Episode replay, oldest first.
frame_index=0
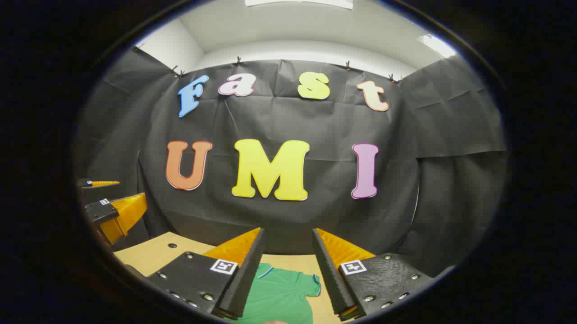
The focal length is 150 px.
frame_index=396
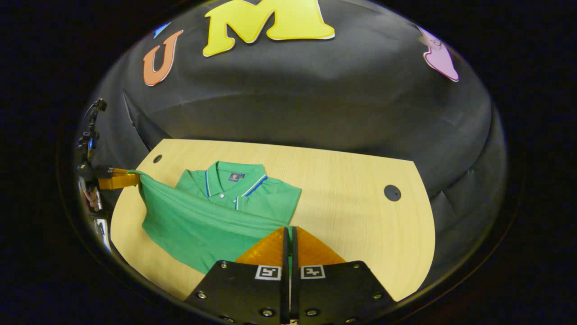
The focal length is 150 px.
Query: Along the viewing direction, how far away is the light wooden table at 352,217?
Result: approx. 270 millimeters
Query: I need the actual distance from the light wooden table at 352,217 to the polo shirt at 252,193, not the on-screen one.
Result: approx. 231 millimeters
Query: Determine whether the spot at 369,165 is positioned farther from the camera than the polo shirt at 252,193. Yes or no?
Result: yes
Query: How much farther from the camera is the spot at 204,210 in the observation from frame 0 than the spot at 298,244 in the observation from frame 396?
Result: 487 millimeters
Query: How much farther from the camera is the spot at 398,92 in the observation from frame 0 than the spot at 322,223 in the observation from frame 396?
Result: 459 millimeters
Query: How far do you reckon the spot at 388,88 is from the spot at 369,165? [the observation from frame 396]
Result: approx. 255 millimeters
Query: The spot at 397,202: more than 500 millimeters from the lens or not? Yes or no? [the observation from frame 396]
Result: no
